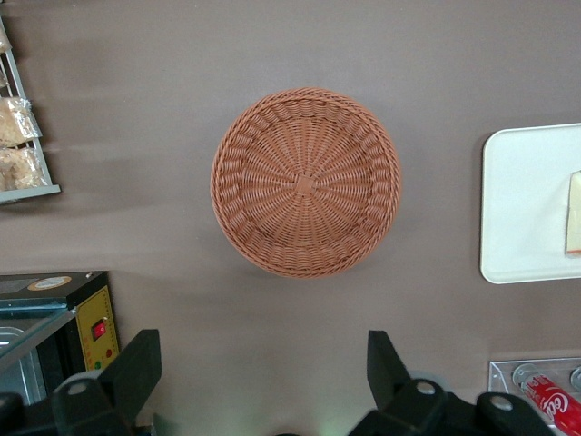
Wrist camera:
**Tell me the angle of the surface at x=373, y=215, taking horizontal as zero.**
about 56°

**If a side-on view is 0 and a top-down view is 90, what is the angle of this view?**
about 79°

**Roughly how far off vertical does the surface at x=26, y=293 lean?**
about 2°

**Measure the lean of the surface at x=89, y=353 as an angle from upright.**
about 1°

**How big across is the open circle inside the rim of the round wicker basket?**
about 27 cm

